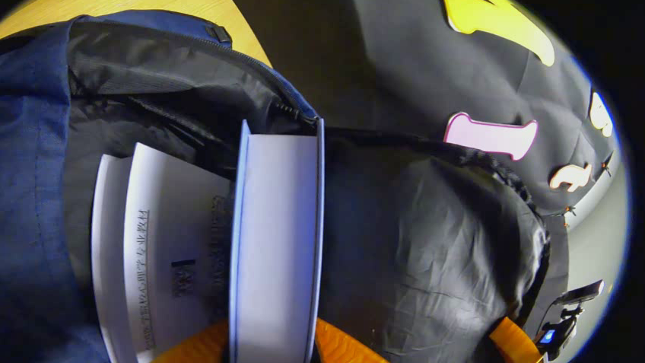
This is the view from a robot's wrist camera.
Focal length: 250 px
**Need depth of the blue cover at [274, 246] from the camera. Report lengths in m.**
0.083 metres from the camera.

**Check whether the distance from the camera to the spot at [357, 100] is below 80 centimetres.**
yes

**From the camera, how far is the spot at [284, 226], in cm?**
The depth is 8.6 centimetres.

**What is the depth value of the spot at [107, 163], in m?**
Roughly 0.092 metres.

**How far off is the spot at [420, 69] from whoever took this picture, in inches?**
About 13.9 inches.

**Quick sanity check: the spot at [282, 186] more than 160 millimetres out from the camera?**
no

